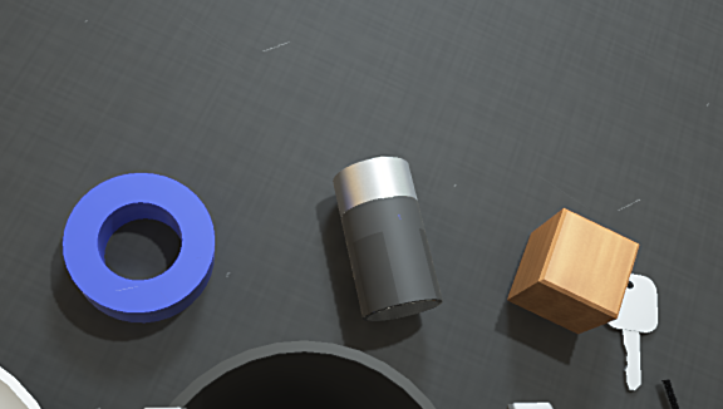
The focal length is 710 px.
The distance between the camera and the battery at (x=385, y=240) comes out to 278 millimeters.
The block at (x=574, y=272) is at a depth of 285 millimeters.
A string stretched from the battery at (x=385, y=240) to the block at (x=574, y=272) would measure 77 millimeters.
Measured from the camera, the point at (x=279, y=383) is 218 millimeters away.
